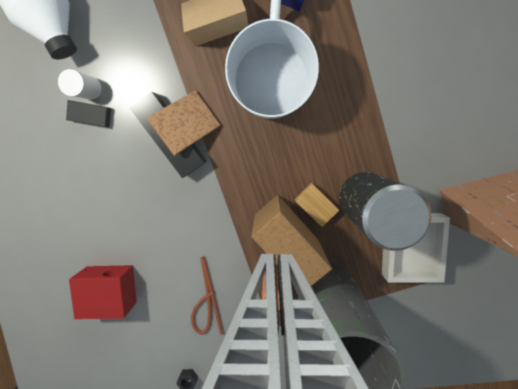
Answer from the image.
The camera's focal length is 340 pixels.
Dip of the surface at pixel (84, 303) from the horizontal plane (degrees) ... 0
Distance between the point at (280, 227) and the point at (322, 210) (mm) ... 104
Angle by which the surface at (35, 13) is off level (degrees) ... 33
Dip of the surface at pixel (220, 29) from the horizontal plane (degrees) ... 90
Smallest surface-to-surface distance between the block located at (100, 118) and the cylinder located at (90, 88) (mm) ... 5
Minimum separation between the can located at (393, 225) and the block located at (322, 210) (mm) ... 4
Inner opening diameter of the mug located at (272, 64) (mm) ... 92
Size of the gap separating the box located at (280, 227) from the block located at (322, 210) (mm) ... 13
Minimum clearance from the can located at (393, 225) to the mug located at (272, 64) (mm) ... 110
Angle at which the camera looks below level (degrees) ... 80
